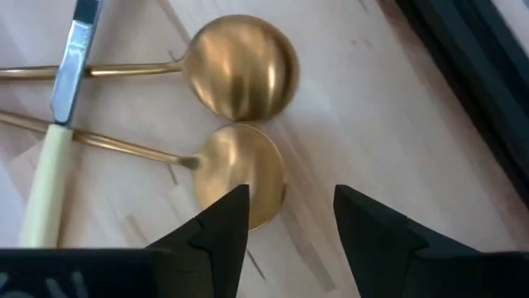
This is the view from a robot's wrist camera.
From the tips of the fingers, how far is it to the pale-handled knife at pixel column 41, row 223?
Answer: about 14.5 cm
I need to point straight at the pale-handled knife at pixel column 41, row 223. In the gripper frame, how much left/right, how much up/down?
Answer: left: 13.8 cm / down: 3.5 cm
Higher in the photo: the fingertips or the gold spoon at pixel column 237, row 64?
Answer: the gold spoon at pixel column 237, row 64
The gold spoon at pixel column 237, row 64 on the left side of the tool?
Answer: yes
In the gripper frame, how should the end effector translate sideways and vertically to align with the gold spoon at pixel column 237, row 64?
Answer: left: 2.6 cm / up: 4.9 cm
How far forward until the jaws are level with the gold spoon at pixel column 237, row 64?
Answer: about 3.3 cm
